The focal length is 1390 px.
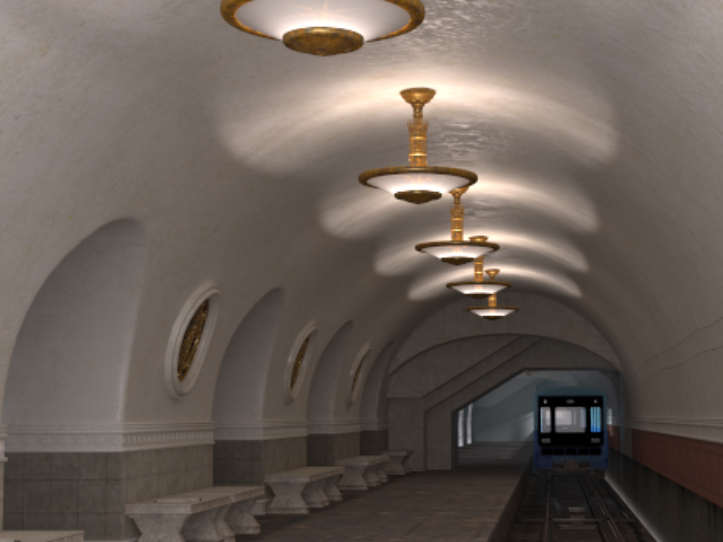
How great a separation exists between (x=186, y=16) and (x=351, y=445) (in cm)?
1836

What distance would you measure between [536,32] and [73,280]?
501cm

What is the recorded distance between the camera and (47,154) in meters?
9.13

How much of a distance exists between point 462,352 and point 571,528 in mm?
4879

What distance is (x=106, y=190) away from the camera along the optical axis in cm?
1036

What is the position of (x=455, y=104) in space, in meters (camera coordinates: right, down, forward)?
(0.82, -1.46, 12.24)

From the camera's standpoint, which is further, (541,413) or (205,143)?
(541,413)

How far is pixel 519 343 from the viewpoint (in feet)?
106

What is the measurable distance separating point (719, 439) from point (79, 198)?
761 cm

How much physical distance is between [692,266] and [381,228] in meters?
6.09

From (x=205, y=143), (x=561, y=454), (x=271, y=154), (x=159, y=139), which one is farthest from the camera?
(x=561, y=454)

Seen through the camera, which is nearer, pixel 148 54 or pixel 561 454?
pixel 148 54

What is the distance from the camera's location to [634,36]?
27.3 ft

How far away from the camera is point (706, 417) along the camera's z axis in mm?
15691

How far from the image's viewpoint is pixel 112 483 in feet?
41.0

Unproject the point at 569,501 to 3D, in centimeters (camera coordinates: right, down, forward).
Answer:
(581, 645, 3850)

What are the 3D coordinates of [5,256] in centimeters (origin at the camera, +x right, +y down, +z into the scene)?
(-234, -9, 937)

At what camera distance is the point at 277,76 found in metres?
10.6

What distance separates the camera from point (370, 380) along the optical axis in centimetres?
3026

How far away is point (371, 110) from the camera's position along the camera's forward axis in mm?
12341

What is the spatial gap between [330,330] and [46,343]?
949cm

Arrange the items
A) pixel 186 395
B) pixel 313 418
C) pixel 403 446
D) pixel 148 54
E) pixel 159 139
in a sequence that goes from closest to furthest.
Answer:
pixel 148 54 < pixel 159 139 < pixel 186 395 < pixel 313 418 < pixel 403 446
